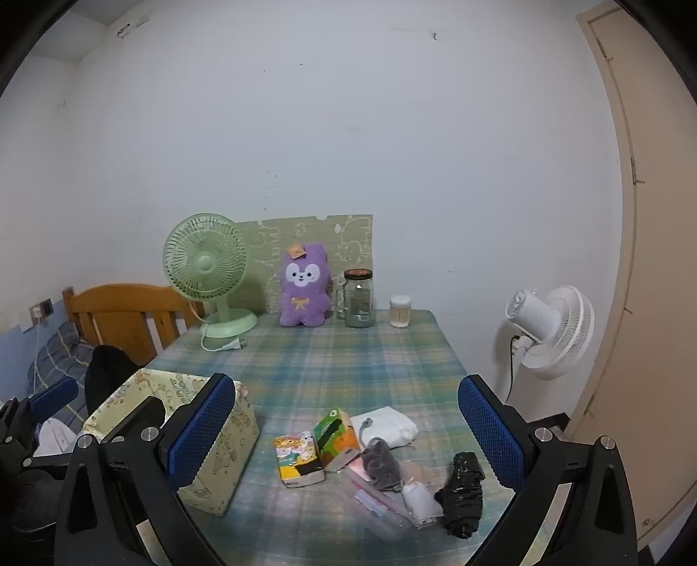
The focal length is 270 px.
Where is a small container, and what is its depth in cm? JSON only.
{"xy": [400, 311], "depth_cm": 66.4}
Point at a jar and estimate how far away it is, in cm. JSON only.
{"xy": [359, 298], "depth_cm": 66.7}
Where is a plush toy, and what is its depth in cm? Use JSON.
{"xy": [302, 291], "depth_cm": 68.0}
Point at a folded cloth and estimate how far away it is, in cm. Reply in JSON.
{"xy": [387, 425], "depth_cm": 32.4}
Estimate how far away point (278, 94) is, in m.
0.589
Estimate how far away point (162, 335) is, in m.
0.828
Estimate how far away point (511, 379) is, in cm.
68.4
